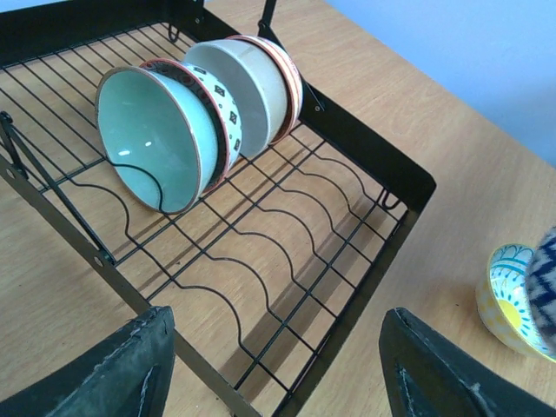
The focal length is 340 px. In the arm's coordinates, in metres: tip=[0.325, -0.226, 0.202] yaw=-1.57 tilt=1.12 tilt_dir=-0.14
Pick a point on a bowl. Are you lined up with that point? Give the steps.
Bowl: at (157, 130)
Going straight down, the gripper lands at: (203, 406)
Gap right in the image ≈ -0.076 m
Gap up in the image ≈ 0.210 m
Image right, in the arm's axes = (cos(yaw), sin(yaw)) = (cos(-1.57), sin(-1.57)) = (0.001, -1.000)
Image up, in the arm's axes = (-sin(yaw), cos(yaw)) = (1.000, 0.001)
Move = gap right × image right + gap up × image up = -0.076 × (0.001, -1.000) + 0.210 × (1.000, 0.001) = (0.210, 0.076) m
Goal = tip + move = (0.325, -0.226) + (0.210, 0.076) = (0.535, -0.150) m
Length of the move = √(0.210² + 0.076²) = 0.223 m
Lined up (within 0.02 m)? 0.223 ≥ 0.02, so no
